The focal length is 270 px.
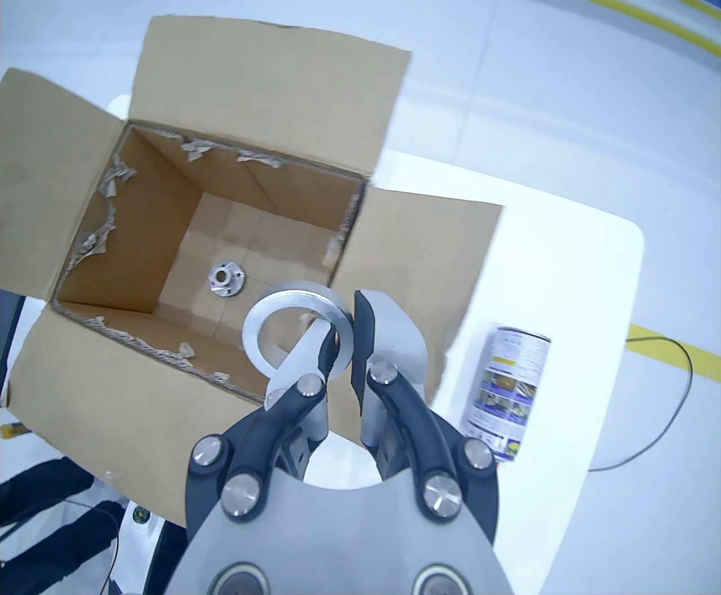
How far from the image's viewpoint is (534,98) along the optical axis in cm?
108.6

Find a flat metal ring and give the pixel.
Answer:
[265, 329]

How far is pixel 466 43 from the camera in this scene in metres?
1.150

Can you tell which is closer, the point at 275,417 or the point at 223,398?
the point at 275,417

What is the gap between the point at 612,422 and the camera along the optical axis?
864 millimetres

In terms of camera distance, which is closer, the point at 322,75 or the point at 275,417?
the point at 275,417

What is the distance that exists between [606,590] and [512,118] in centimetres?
172.1

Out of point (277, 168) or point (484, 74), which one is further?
point (484, 74)

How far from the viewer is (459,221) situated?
9.18 inches

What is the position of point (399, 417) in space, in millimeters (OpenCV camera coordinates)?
(12, 31, 73)

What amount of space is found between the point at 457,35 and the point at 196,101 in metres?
1.492

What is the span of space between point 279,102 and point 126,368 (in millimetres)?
304

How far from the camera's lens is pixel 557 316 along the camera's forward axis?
38.9 centimetres

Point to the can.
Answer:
[507,389]

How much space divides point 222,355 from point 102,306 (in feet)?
0.582

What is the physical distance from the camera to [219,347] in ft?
1.277

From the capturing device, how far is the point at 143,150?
32.9cm

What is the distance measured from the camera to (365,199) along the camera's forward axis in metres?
0.263

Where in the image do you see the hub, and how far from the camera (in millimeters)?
[225, 279], 421 millimeters

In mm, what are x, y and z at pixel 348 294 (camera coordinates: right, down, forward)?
(-5, -5, 251)
